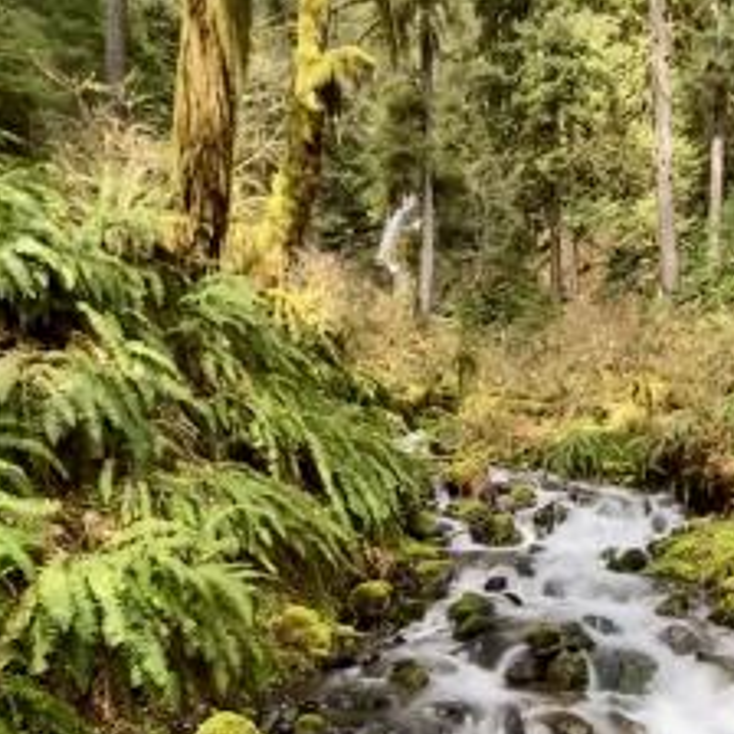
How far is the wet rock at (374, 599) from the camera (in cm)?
667.8
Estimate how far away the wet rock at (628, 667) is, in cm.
590.4
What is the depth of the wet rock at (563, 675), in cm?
588.3
